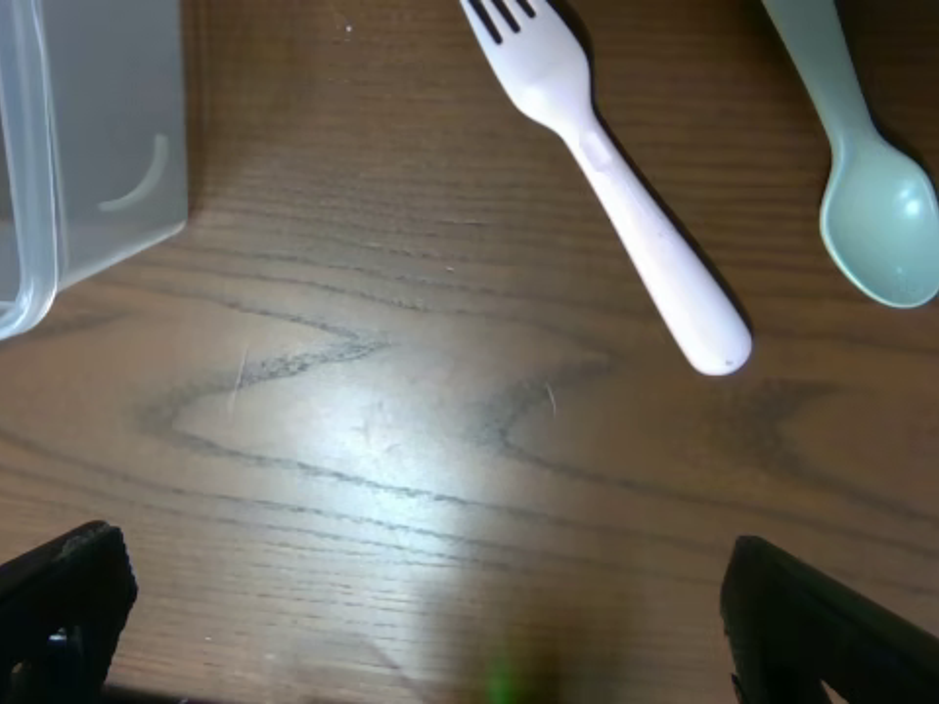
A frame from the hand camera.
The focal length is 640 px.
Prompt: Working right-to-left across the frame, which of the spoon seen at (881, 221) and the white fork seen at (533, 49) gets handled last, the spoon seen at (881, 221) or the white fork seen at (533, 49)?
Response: the white fork

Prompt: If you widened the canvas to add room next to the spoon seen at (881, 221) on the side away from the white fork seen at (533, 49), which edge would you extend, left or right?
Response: right

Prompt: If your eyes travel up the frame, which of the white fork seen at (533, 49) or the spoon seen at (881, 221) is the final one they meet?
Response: the white fork

